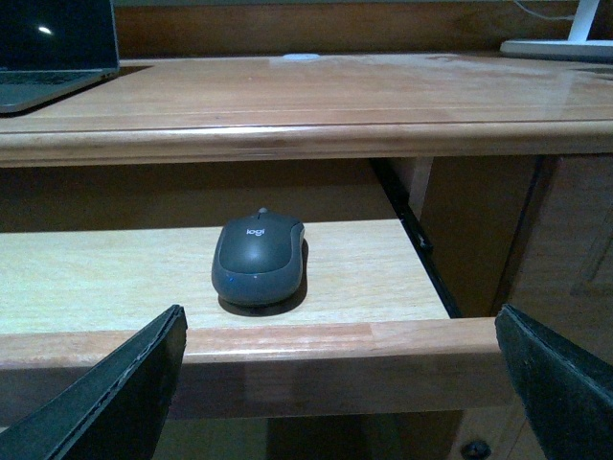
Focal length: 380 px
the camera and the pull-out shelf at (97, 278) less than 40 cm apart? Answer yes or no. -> Yes
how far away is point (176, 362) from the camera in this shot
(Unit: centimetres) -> 9.5 cm
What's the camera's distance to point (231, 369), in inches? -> 7.1 in
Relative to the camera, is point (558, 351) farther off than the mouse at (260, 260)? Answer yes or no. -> No
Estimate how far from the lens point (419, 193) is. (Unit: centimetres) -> 33.7 cm
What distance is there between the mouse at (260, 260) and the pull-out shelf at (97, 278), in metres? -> 0.124 m
